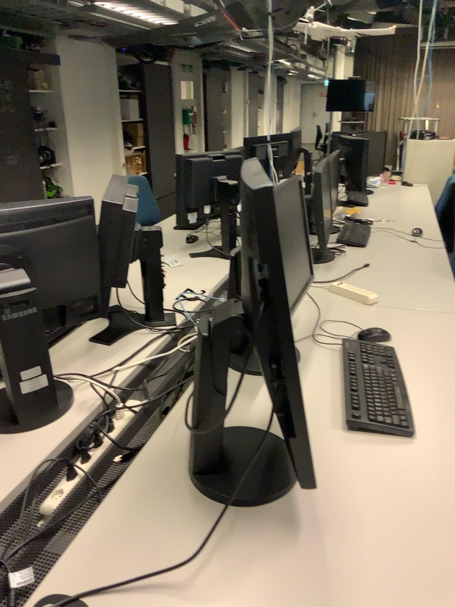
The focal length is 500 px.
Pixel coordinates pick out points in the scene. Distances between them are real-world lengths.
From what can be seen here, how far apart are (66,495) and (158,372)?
1.77 feet

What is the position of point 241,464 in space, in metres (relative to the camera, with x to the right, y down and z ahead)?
(0.03, 0.36, 1.08)

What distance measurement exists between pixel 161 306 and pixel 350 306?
0.74 m

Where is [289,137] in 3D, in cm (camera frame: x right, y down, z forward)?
(47, -120, 379)

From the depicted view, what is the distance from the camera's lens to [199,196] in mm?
2555

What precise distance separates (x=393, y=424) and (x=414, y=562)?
0.39 meters

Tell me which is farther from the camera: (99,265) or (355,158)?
(355,158)

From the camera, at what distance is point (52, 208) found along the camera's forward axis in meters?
1.30

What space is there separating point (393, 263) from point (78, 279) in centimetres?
167

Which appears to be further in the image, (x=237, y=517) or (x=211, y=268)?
(x=211, y=268)

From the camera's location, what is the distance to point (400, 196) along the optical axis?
4.07 m

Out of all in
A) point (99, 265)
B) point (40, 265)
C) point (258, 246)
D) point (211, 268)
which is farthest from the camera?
point (211, 268)

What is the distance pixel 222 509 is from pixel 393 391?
595 mm

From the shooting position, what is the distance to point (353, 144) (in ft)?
12.6

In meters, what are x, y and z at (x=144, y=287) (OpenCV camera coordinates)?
(-0.29, -0.03, 1.76)

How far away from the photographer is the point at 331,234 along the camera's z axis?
2.84 metres

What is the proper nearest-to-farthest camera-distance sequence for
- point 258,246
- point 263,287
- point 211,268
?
point 258,246 → point 263,287 → point 211,268

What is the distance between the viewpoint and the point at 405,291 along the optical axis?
2.12m

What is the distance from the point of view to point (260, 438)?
3.67ft

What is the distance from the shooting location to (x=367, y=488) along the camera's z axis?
104 centimetres

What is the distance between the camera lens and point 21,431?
123 centimetres

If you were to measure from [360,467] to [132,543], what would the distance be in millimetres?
506
